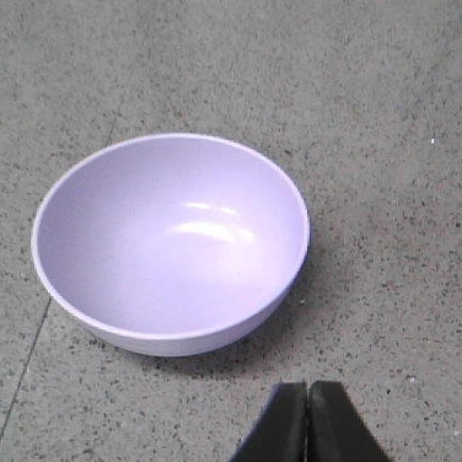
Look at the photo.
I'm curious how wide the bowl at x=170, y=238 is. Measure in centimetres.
Around 13 cm, I'd say.
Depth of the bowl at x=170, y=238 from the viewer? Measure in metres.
Estimated at 0.35 m.
